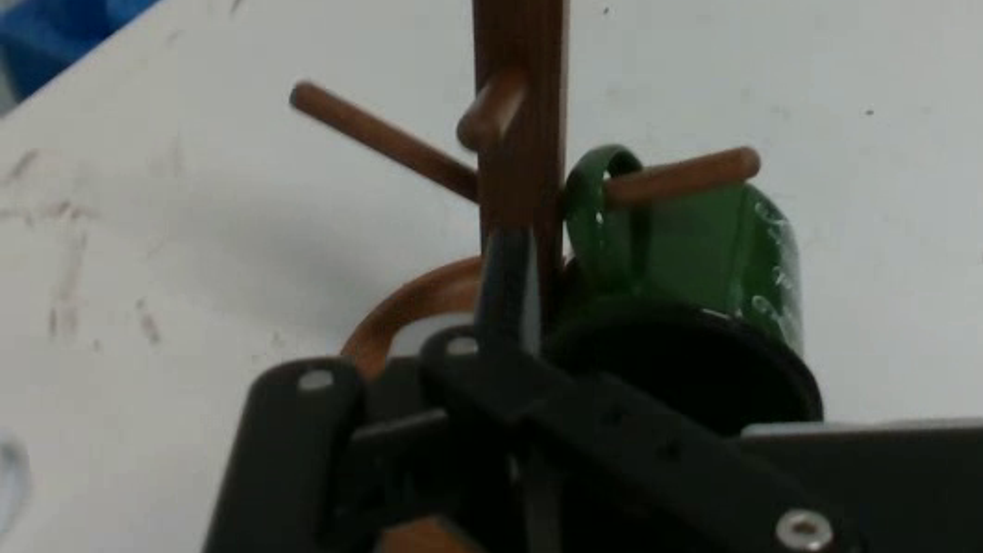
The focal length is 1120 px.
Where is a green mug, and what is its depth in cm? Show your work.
Location: (680, 294)
Edges: (563, 277), (799, 303)
Span in pixels = √((799 - 563)² + (303 - 277)²) = 237 px
Actual span ≈ 7.2 cm
Distance from the camera = focal length × actual span / span in pixels = 1120 × 7.2 / 237 = 34.0 cm
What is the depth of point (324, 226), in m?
0.491
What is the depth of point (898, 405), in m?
0.448
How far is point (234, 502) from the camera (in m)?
0.108
